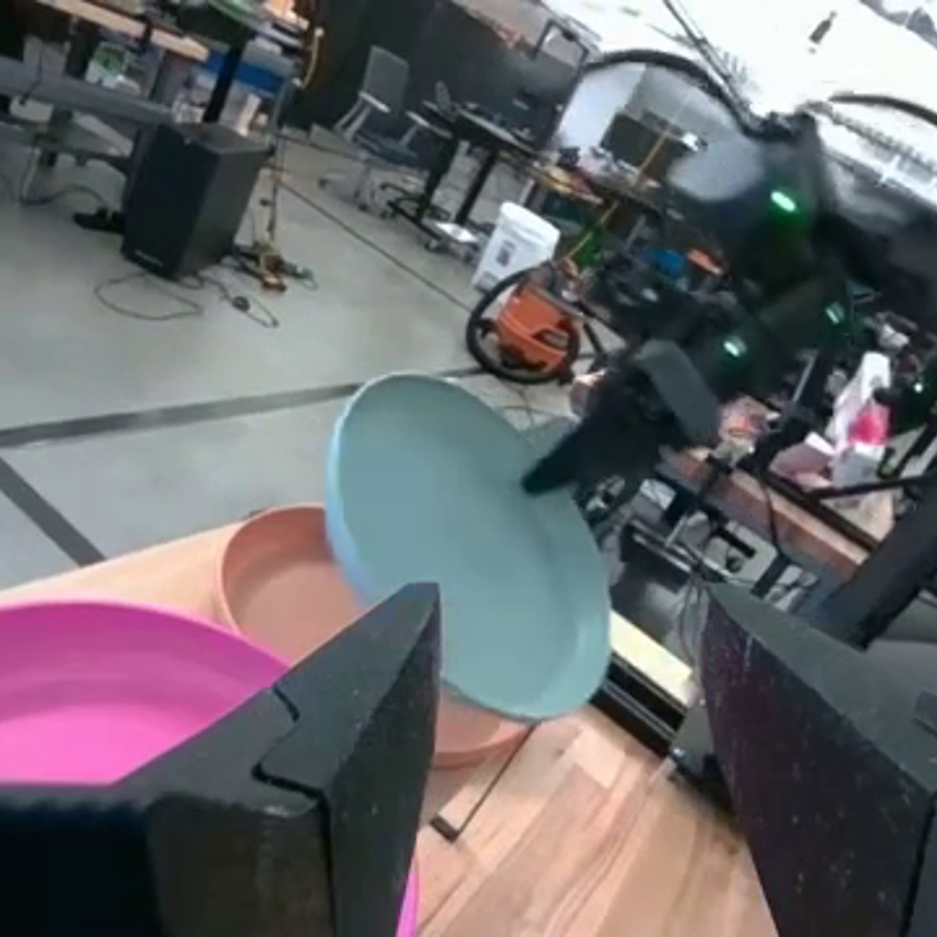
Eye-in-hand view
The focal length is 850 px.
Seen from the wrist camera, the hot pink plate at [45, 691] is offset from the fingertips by 18.4cm left.
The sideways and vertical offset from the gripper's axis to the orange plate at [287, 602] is 12.7cm left and 16.1cm down.
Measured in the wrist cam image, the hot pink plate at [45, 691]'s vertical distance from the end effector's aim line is 12.8cm down.
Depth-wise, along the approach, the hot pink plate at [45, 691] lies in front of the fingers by 17.1cm.
